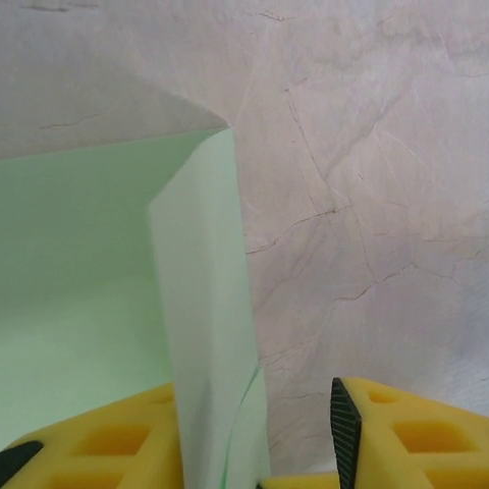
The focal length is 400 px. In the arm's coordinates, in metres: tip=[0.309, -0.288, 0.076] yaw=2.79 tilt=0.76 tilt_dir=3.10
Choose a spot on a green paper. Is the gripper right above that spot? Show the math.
Green paper: pixel (63, 328)
Going straight down, the gripper lands at: (155, 321)
Gap right in the picture ≈ -0.028 m
Gap up in the picture ≈ 0.006 m
Picture right, in the arm's axes = (cos(yaw), sin(yaw)) = (cos(2.79), sin(2.79)) = (-0.939, 0.344)
Picture up, in the arm's axes = (-sin(yaw), cos(yaw)) = (-0.344, -0.939)
Move = gap right * picture right + gap up * picture up = -0.028 * (-0.939, 0.344) + 0.006 * (-0.344, -0.939) = (0.024, -0.015) m
Goal = tip + move = (0.309, -0.288) + (0.024, -0.015) = (0.333, -0.303) m
Distance to move = sqrt(0.024^2 + (-0.015)^2) = 0.028 m
Lined up (within 0.02 m)? 0.028 >= 0.02, so no
